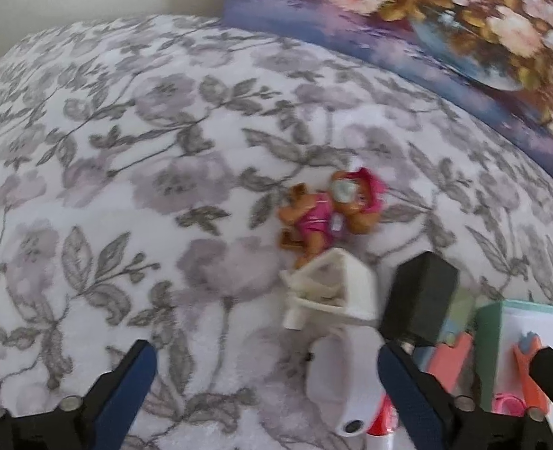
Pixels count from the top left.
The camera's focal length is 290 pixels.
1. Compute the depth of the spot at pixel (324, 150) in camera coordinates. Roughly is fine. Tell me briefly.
0.23 m from the camera.
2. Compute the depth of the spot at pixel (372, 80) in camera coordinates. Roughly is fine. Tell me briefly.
0.30 m from the camera.
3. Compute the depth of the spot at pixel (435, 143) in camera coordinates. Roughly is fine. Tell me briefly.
0.26 m from the camera.
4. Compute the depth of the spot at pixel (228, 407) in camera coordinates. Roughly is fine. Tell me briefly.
0.14 m from the camera.
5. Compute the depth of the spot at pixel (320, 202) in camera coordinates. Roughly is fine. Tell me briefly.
0.18 m from the camera.
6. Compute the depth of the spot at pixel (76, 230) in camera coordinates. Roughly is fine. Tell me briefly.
0.18 m from the camera.
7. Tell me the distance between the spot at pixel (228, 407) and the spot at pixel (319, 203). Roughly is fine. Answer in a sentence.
I'd say 0.14 m.
